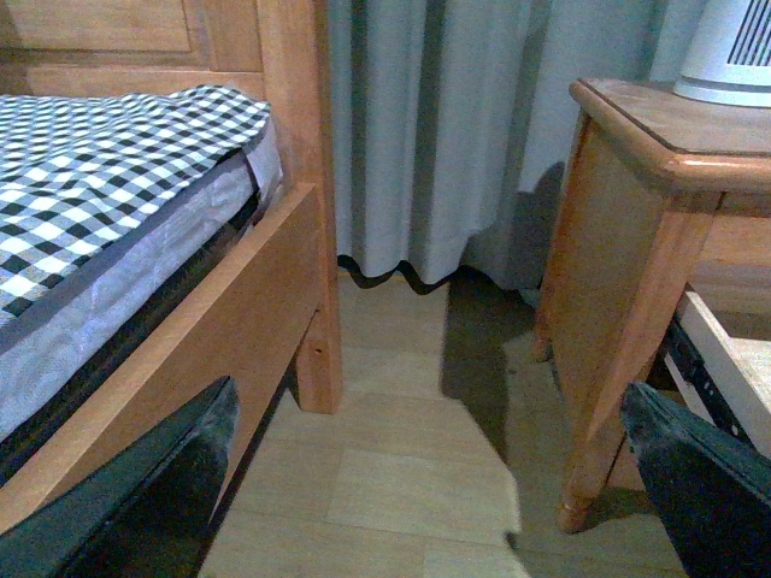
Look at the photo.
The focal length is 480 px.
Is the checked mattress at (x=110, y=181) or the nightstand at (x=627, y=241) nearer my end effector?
The checked mattress
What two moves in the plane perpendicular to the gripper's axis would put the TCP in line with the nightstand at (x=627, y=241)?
Right 22.3 cm, down 11.4 cm
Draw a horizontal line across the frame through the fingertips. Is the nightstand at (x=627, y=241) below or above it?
Above
